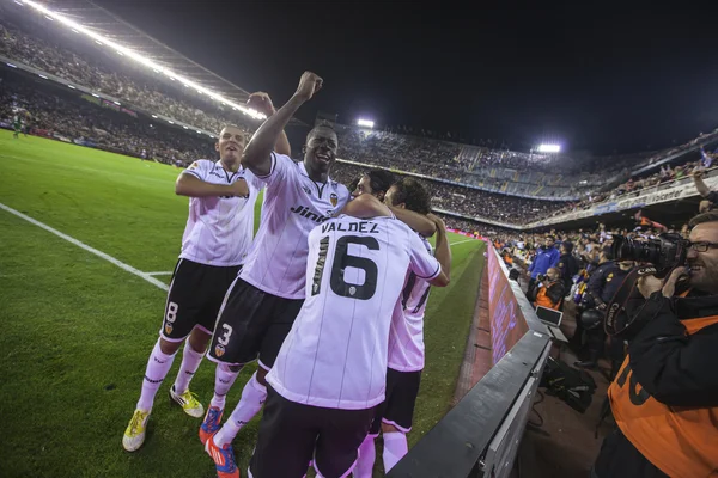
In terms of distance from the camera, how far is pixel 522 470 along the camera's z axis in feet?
9.42

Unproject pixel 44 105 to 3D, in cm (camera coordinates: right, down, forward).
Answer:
(-2776, -1179, 2725)

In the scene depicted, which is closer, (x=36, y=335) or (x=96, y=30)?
(x=36, y=335)

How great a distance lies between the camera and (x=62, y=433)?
2.03m

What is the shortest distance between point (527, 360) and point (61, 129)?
3635cm

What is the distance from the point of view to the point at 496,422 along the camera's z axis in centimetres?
134

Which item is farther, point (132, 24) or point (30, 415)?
point (132, 24)

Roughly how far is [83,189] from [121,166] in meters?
10.5

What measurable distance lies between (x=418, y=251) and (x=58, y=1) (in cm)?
4314

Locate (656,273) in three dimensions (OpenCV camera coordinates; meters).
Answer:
(1.89, 0.22, 1.96)

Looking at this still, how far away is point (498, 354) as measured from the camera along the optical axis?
461 cm

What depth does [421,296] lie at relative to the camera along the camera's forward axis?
2.46 metres

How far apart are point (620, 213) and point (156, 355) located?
23270 mm

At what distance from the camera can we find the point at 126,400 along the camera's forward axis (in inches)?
96.7

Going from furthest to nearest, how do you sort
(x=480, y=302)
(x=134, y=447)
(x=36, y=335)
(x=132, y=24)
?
(x=132, y=24) → (x=480, y=302) → (x=36, y=335) → (x=134, y=447)

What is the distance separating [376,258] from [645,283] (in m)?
1.87

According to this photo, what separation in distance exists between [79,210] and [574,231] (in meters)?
37.4

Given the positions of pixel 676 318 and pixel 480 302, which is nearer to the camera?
pixel 676 318

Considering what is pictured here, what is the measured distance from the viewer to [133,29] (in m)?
31.0

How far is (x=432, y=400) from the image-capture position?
3.63 meters

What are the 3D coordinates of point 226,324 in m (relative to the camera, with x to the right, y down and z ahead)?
(-0.94, 0.61, 2.20)

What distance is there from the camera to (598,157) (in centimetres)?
5116

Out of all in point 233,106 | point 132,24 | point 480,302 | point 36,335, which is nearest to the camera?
point 36,335
